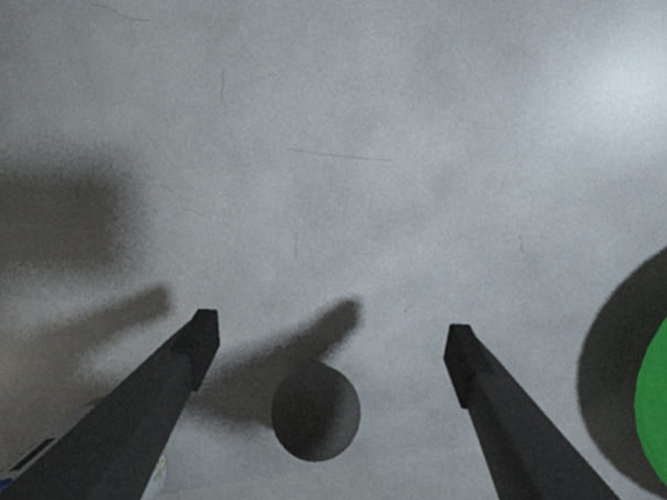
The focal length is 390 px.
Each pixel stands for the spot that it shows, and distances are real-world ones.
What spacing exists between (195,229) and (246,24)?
0.316 feet

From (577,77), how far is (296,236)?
13.2 cm

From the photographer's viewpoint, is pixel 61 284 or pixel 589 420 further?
pixel 61 284

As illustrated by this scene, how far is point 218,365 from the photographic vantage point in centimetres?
21.4

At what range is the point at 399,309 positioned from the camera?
190 millimetres

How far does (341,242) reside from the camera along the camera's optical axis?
0.18m

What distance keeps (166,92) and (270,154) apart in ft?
0.18

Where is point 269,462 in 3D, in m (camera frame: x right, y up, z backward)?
(-0.038, -0.124, -0.227)

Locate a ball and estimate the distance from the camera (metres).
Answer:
(315, 413), 0.167 metres

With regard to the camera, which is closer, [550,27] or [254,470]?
[550,27]

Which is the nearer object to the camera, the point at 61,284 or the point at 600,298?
the point at 600,298

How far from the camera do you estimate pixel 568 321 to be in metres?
0.18

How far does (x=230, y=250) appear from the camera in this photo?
0.640 ft

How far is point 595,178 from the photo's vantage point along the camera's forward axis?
0.16 meters

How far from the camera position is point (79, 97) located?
0.610ft

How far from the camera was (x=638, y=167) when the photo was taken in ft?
0.52

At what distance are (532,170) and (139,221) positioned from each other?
0.613 ft

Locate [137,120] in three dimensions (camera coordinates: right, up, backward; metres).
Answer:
(-0.094, 0.062, -0.184)
